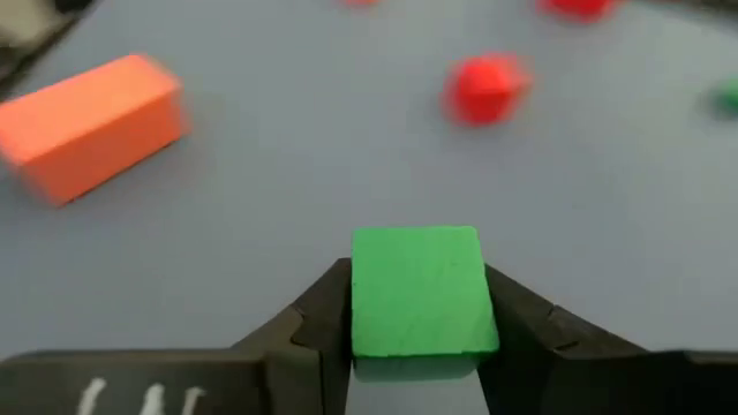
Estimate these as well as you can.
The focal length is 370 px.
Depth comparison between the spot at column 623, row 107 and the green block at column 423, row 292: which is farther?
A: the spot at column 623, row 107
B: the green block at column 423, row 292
A
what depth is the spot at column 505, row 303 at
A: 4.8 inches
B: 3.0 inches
B
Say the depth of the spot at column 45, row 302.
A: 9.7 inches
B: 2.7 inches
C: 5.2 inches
C
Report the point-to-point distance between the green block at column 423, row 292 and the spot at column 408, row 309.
0.2 inches.
